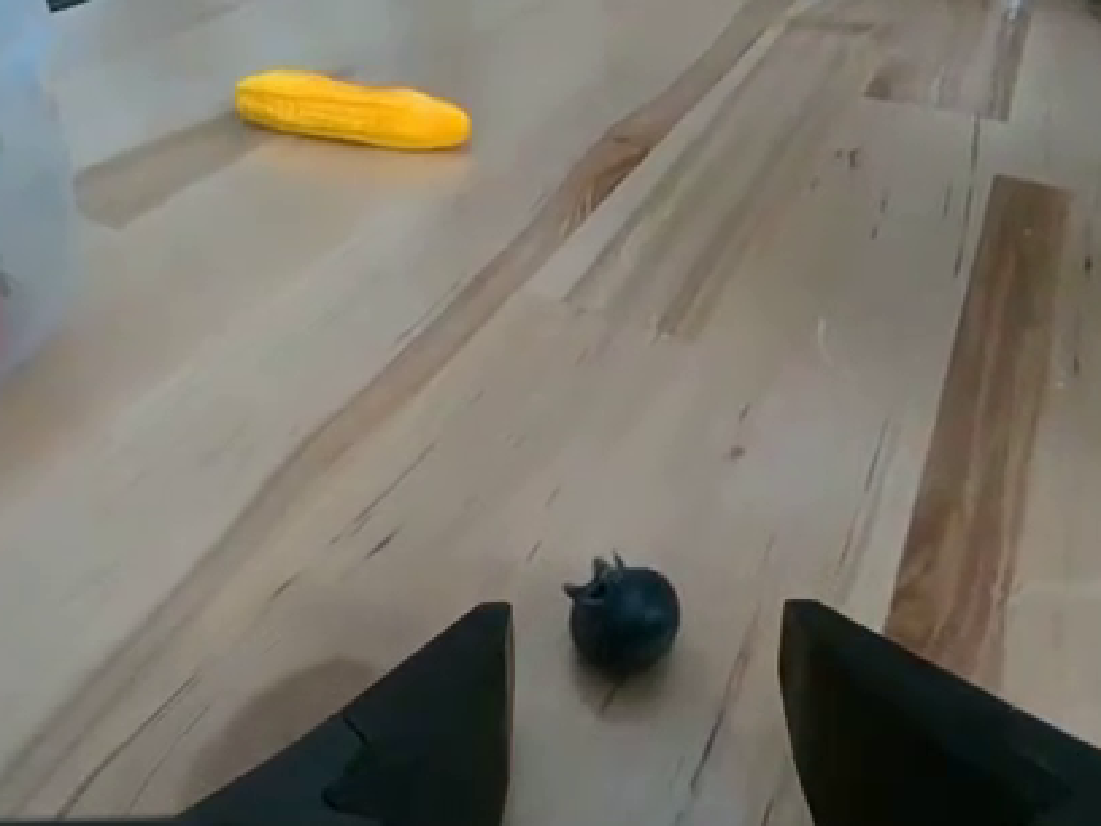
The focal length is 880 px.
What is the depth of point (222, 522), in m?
0.137
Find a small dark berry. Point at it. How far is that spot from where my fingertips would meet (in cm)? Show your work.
Where the fingertips would meet: at (661, 637), depth: about 10.9 cm
Small dark berry: at (624, 619), depth: about 11.4 cm
Ahead = object depth - fingertip depth = 11.4 - 10.9 = 0.5 cm
Right of the fingertips: about -0.4 cm
Down from the fingertips: about -0.1 cm
Total distance = sqrt(ahead^2 + right^2 + down^2) = sqrt(0.5^2 + (-0.4)^2 + (-0.1)^2) = 0.6 cm
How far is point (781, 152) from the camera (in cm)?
24.4
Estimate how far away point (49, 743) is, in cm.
10.9
